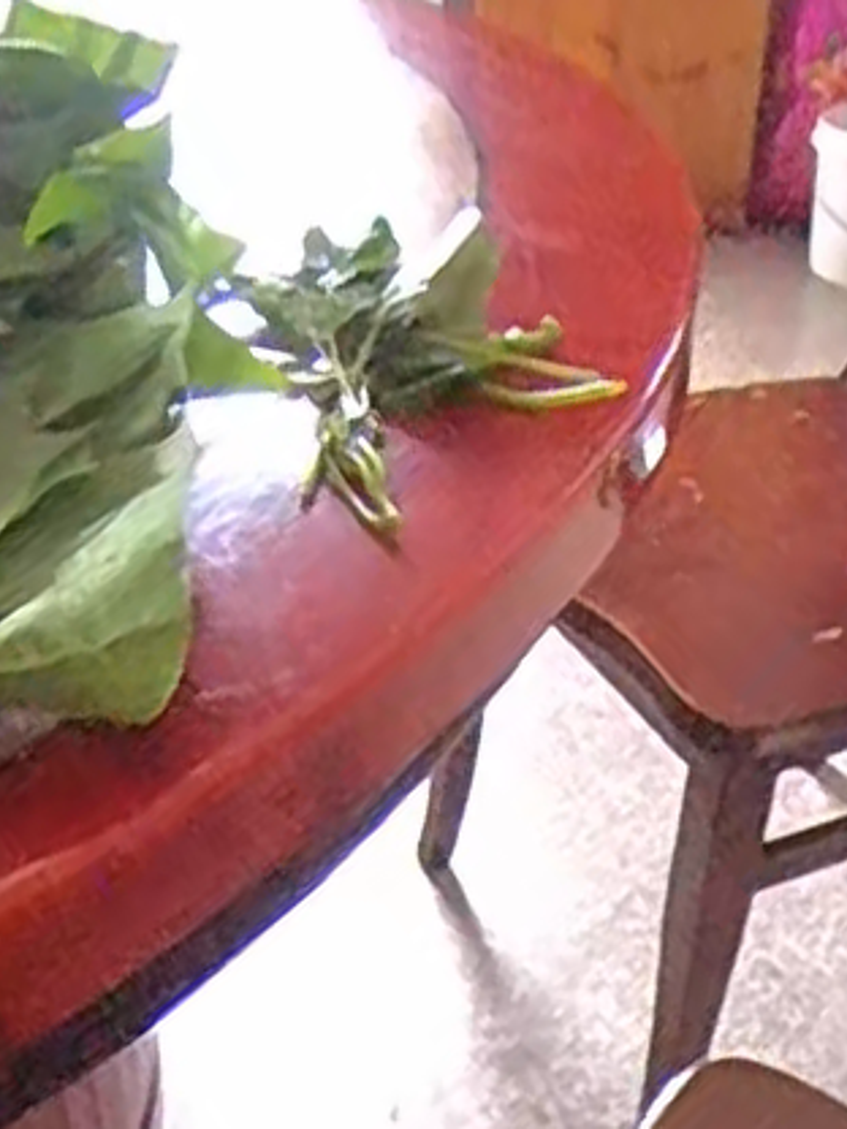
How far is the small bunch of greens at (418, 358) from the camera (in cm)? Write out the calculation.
Endpoints: (301, 497), (560, 331)
Real span ≈ 9.5 cm
Apparent span = sqrt((560 - 301)^2 + (497 - 331)^2) = 308 px
Focal length ≈ 1560 px
Distance from the camera = focal length * real span / apparent span = 1560 * 9.5 / 308 = 48.1 cm
